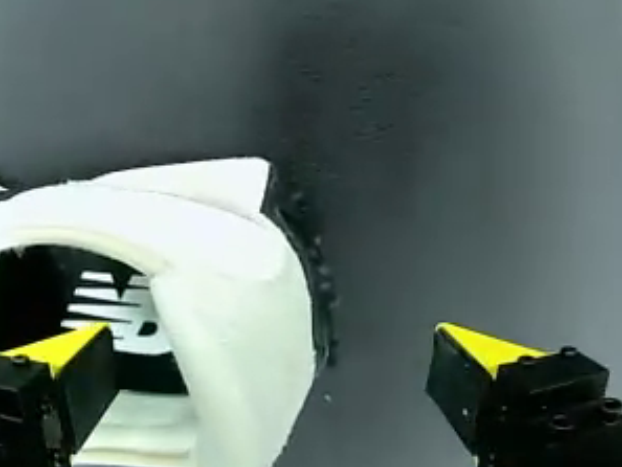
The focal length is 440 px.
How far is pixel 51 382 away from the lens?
0.073 m

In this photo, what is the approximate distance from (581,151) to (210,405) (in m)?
0.194

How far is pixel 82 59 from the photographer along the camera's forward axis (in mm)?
163

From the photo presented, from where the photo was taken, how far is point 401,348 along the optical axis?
197 mm

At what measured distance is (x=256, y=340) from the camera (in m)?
0.091

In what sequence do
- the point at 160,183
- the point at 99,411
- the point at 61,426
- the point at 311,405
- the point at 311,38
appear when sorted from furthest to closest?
the point at 311,405, the point at 311,38, the point at 160,183, the point at 99,411, the point at 61,426

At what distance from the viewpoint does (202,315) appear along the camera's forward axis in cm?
8.4

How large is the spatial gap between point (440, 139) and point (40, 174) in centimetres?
17.8

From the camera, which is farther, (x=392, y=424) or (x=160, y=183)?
(x=392, y=424)

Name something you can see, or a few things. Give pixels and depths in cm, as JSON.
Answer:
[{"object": "shoe", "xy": [206, 346], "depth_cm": 8.1}]

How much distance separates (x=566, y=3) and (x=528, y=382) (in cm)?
18.6

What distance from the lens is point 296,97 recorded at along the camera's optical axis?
0.172m

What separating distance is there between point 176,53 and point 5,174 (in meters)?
0.102

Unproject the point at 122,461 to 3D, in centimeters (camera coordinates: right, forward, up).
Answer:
(-5.5, 11.4, -7.3)

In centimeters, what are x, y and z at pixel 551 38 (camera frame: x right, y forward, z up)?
(11.6, 17.2, 8.6)

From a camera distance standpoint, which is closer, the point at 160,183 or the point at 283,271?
the point at 283,271

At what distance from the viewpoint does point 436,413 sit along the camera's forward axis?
207 mm

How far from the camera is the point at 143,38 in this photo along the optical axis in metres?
0.163
